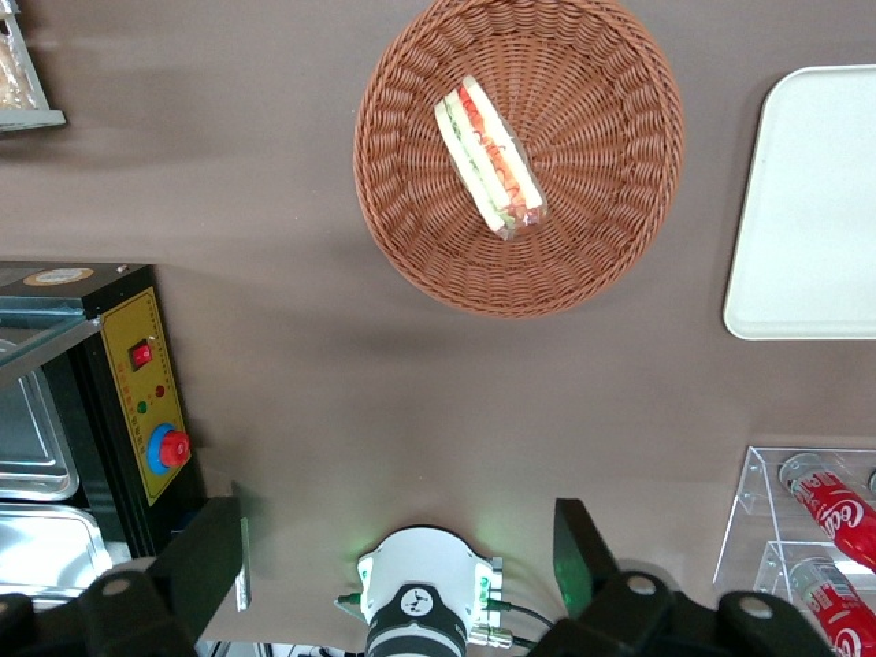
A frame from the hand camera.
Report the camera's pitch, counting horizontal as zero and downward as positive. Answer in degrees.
67°

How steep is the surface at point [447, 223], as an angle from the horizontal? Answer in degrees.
1°

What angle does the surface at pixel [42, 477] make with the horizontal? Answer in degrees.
21°

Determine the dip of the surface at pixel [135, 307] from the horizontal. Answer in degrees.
89°

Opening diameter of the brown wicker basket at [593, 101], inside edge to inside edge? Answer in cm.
27.5 cm

